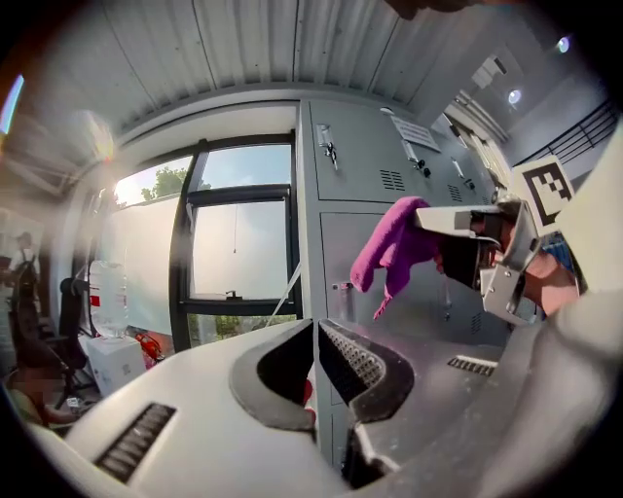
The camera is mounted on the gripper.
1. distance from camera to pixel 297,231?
It's 101.2 cm away.
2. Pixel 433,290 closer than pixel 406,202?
Nope
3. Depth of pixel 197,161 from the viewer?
Roughly 102.8 cm from the viewpoint.
